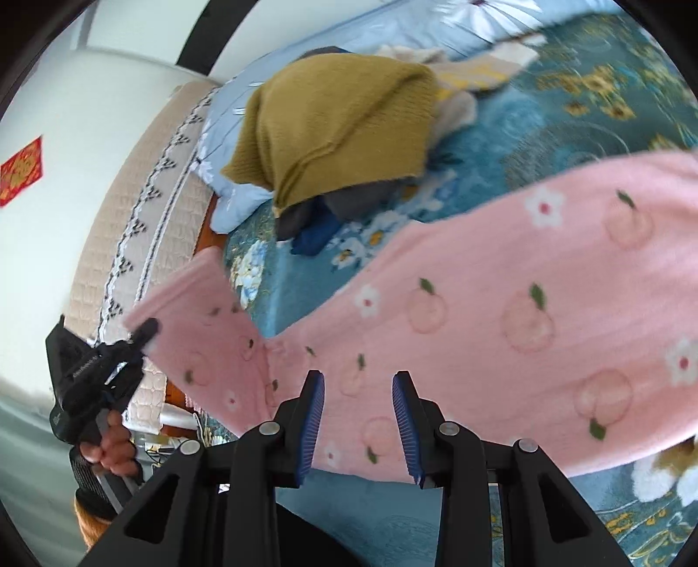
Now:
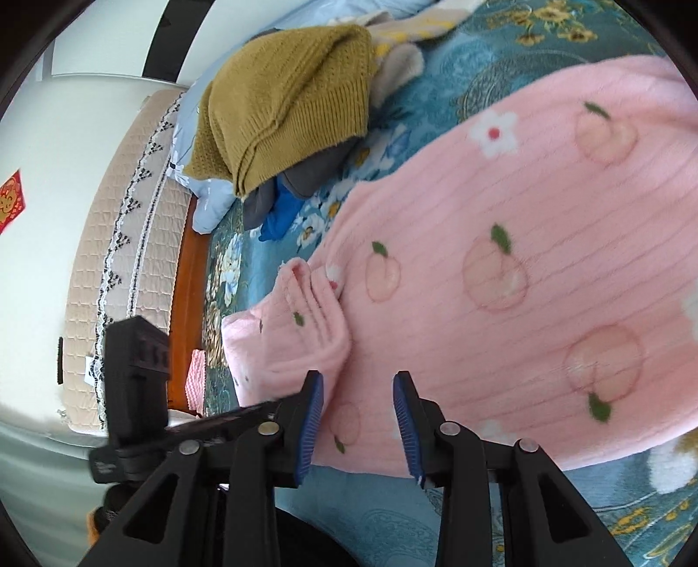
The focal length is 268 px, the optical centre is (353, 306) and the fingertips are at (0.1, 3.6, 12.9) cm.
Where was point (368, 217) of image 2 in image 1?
[419, 256]
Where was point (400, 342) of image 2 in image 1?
[438, 369]
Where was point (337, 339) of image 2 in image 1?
[377, 360]
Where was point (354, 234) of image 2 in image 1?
[403, 269]
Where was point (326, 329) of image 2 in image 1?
[369, 350]
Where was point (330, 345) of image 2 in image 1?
[372, 365]
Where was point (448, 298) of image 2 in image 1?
[486, 337]
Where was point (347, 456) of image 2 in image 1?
[377, 466]
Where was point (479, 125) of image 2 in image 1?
[533, 198]
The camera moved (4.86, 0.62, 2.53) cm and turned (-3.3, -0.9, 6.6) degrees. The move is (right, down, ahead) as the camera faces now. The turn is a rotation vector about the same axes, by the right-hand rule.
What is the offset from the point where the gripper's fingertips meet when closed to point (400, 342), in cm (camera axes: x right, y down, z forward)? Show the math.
Match in image 1: (438, 369)
Lens distortion: too large to triangulate
Depth ≈ 19.1 cm
Right of the camera = (x - centre x) × depth / focal length = (400 - 353) × 19.1 / 268 = 3.3 cm
Down from the camera = (y - centre y) × depth / focal length = (342 - 306) × 19.1 / 268 = 2.6 cm
Offset = (right, down, depth) - fingertips = (3.3, 2.6, 19.1) - (0.1, 3.6, 12.9) = (3.2, -1.0, 6.2) cm
Would the fingertips close on that exact spot? no
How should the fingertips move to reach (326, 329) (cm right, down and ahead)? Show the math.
Match in image 1: (369, 350)
Lens distortion: small
Corrected for the turn = (369, 350) rotated by (3.3, 0.9, -6.6) degrees = (377, 332)
Parallax in x = 377 - 326 = 51 px
Pixels from centre = 377 - 353 = 24 px
Depth = (focal length × move right - pixels from centre × move ahead) / parallax = (268 × 4.86 - 24 × 2.53) / 51 = (1302.48 - 60.72) / 51 = 1241.76 / 51 = 24.3 cm
Right of the camera = (x - centre x) × depth / focal length = (326 - 353) × 24.3 / 268 = -2.4 cm
Down from the camera = (y - centre y) × depth / focal length = (329 - 306) × 24.3 / 268 = 2.1 cm
Offset = (right, down, depth) - fingertips = (-2.4, 2.1, 24.3) - (0.1, 3.6, 12.9) = (-2.5, -1.5, 11.4) cm
Would the fingertips close on that exact spot? no
